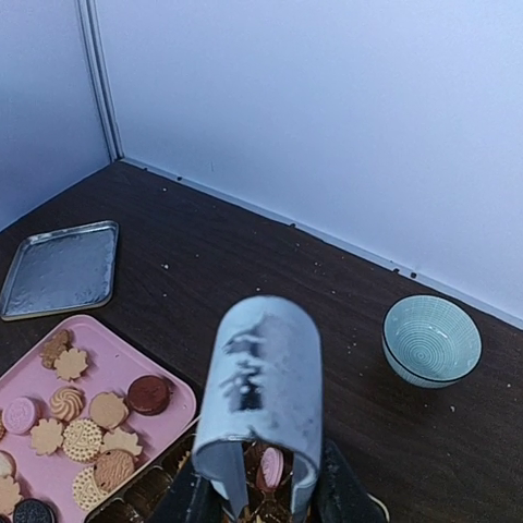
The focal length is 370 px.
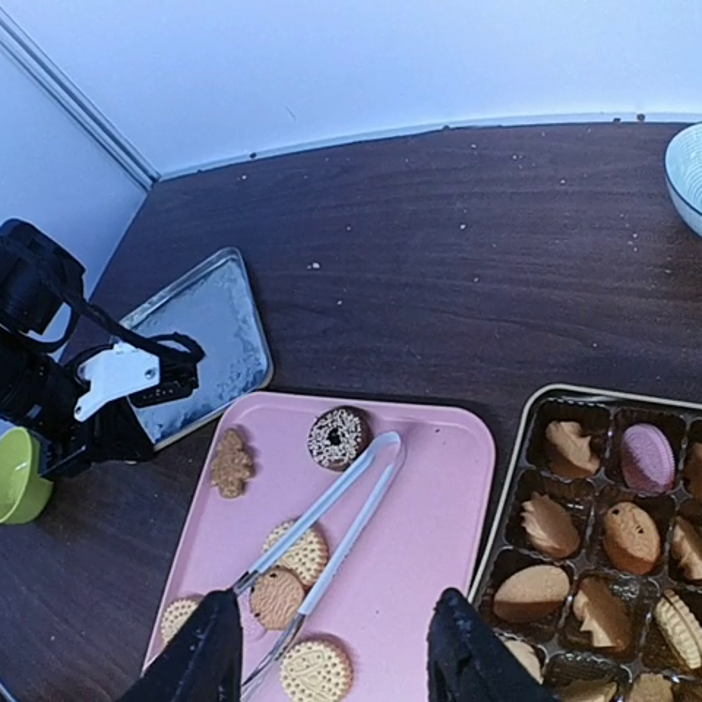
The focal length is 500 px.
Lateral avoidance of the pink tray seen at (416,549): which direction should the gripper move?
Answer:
left
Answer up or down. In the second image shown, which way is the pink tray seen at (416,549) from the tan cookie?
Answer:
up
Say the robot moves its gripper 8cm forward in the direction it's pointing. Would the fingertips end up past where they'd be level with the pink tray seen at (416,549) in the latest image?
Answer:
no
